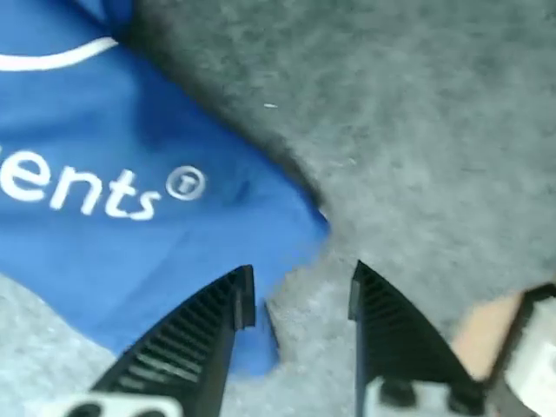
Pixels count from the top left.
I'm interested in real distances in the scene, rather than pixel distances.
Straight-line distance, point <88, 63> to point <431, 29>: 118 millimeters.
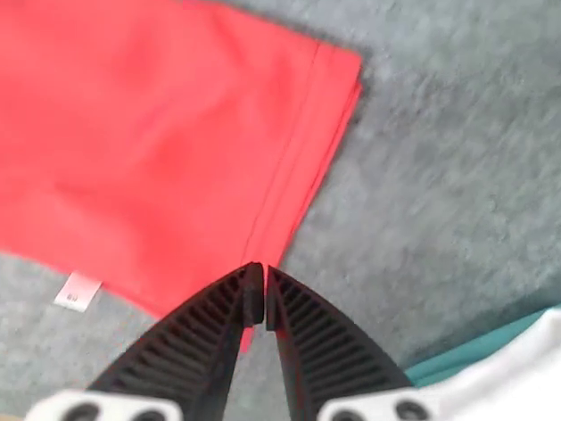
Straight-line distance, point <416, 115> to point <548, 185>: 75 millimeters.
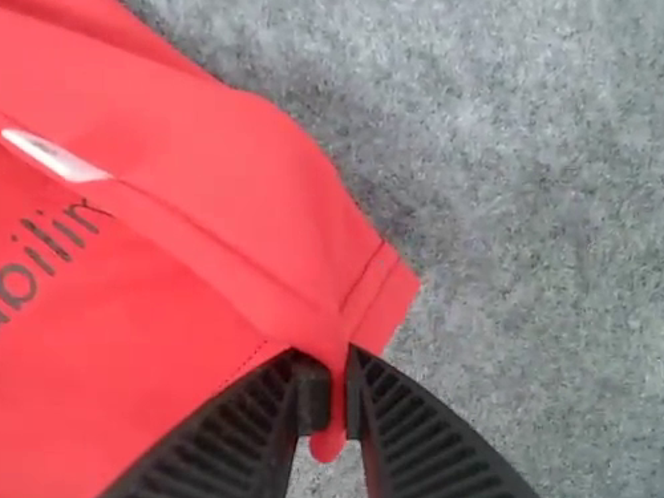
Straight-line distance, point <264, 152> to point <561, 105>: 101 millimeters.
